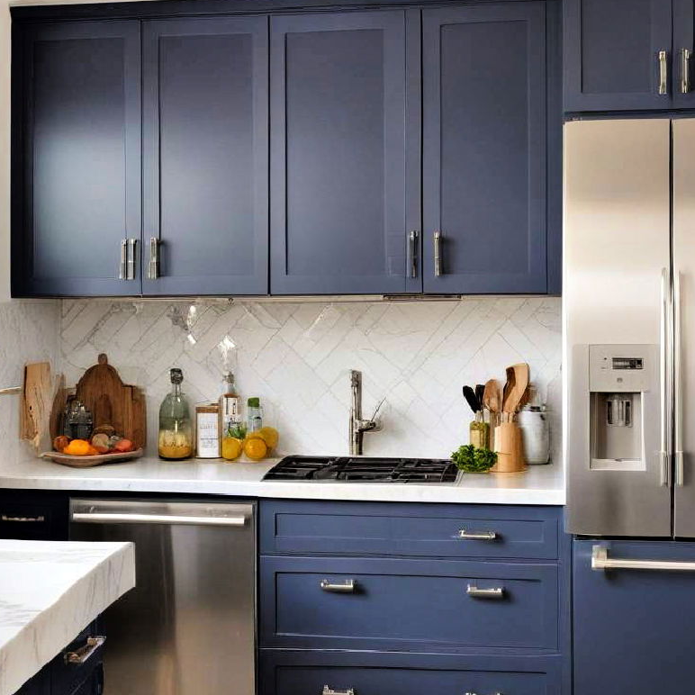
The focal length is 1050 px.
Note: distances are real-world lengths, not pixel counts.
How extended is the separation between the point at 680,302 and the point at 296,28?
1.53 metres

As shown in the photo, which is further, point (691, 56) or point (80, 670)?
point (691, 56)

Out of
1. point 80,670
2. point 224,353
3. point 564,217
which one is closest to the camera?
point 80,670

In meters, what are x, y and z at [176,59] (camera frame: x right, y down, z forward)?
(-0.58, -0.96, 3.55)

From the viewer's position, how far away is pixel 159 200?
3561 mm

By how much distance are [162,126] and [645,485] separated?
1.94m

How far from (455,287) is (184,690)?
1.55 m

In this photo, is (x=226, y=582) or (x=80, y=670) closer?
(x=80, y=670)

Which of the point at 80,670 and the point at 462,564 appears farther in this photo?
the point at 462,564

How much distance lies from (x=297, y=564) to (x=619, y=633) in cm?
97

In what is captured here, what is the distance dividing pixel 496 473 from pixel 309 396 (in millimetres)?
790

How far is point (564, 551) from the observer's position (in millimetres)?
3098

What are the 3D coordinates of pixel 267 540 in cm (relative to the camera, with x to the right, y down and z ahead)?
(-25, 60, 324)

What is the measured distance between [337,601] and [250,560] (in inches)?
11.6

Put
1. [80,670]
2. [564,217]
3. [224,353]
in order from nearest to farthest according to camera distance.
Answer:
[80,670] → [564,217] → [224,353]

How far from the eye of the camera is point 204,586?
3265mm

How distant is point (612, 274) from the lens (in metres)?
3.00

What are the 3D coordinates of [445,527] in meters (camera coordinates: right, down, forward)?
(0.29, 0.54, 3.16)

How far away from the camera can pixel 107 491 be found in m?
3.32

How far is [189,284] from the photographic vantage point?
11.6 ft

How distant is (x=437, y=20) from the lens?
3.42 metres

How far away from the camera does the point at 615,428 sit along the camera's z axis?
9.99 feet

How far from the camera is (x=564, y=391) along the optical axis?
3035 mm
